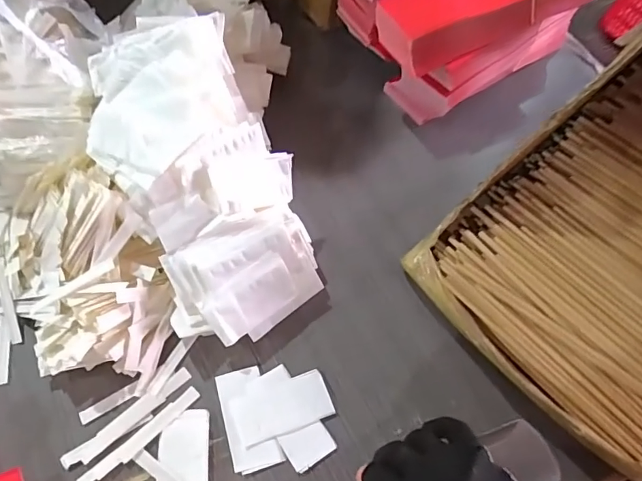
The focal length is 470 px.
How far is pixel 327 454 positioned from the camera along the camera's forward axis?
1.417 ft

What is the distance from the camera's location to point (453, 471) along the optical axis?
1.068 feet

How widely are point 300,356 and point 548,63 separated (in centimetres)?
58.8

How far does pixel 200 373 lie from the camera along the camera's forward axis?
1.495 feet

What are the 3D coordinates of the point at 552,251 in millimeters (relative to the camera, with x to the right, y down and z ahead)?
(231, 15, 507)

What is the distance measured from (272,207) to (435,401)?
0.834 feet

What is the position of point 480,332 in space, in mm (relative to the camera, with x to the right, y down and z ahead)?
(152, 92, 470)

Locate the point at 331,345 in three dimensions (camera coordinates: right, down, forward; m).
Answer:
(0.009, 0.112, 0.485)

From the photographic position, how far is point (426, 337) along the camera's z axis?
19.67 inches

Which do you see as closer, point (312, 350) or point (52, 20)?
point (312, 350)

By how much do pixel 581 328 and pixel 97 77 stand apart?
547 millimetres

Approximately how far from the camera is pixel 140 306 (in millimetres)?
437

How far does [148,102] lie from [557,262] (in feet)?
1.431

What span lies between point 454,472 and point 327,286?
0.793 feet

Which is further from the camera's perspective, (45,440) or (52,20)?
(52,20)

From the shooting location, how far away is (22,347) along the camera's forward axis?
447mm

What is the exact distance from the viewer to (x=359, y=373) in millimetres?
474

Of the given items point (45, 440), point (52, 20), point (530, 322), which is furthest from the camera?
point (52, 20)

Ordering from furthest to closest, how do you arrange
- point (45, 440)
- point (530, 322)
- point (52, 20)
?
point (52, 20) → point (530, 322) → point (45, 440)

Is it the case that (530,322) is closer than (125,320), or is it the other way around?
(125,320)

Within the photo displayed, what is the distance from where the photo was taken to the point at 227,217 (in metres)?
0.450

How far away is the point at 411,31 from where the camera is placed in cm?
57.5

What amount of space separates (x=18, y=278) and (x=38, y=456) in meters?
0.180
